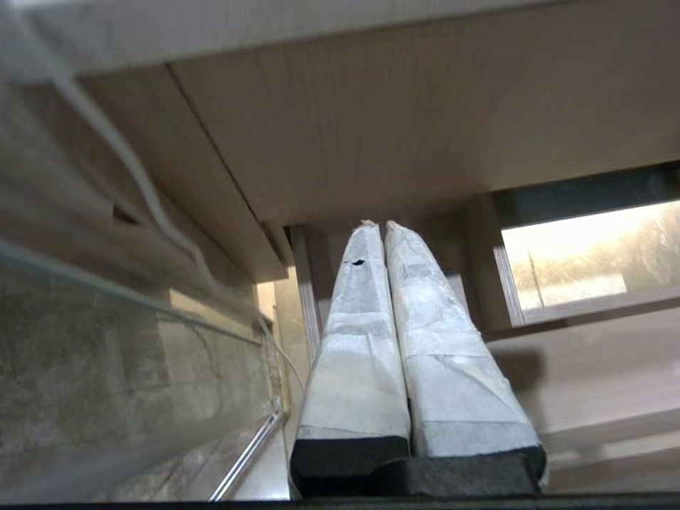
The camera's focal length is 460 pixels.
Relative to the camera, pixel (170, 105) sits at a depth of 0.247 m.
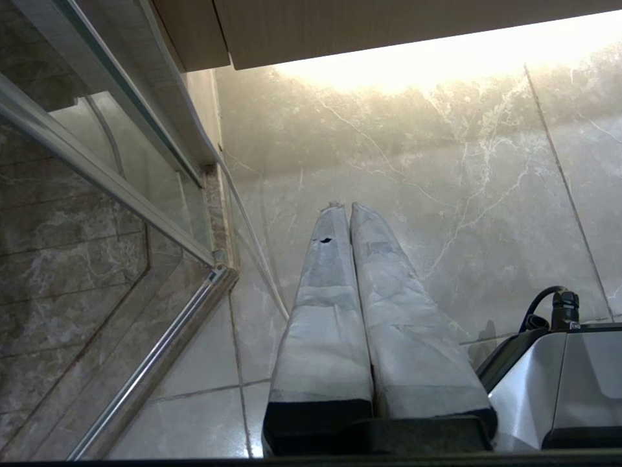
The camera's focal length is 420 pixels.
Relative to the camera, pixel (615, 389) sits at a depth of 0.352 m.
